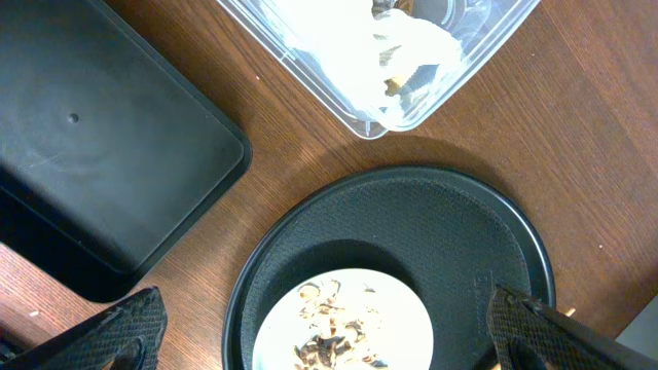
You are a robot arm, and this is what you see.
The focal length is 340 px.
Question: What's the camera depth reading for point x=622, y=130? Reply in plain English.
Answer: About 38.3 cm.

Question: Measure point x=126, y=318 to point x=622, y=130, straight line. Reply in plain English.
Answer: ~50.2 cm

Question: Has point x=643, y=311 got more than 87 cm of space between it and the camera? (Y/N)
Answer: N

Question: What's the depth of point x=39, y=173 in this frame? Reply in plain English.
Answer: Point x=39, y=173 sits about 28.1 cm away.

Question: what depth is point x=98, y=291 at
Reply in plain English.
Answer: Roughly 28.4 cm from the viewpoint.

Question: Estimate how far point x=643, y=311 lies from point x=440, y=325 in the physical scene. Reply in plain English.
Answer: That's roughly 28.3 cm.

Question: What's the depth to point x=550, y=43? Reply in plain English.
Answer: Around 35.2 cm.

Question: Find the real distance, not the image one, between point x=550, y=43 and point x=98, y=291. Reply in plain English.
Answer: I get 50.2 cm.

